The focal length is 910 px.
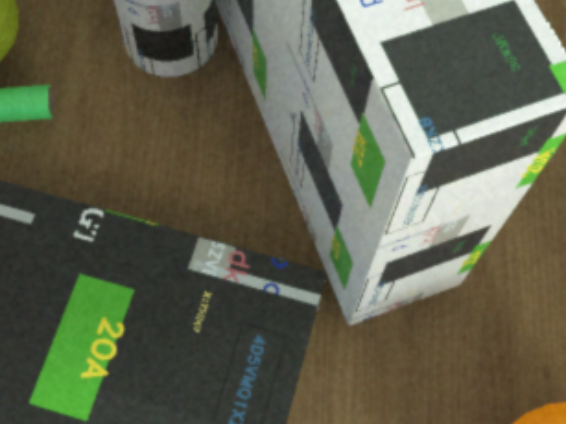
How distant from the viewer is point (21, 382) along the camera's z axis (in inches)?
16.71

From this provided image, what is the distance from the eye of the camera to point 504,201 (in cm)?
35.3

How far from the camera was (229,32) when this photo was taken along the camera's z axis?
0.51 meters

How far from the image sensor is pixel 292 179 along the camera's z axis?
47.5 cm

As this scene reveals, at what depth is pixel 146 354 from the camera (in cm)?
43.0
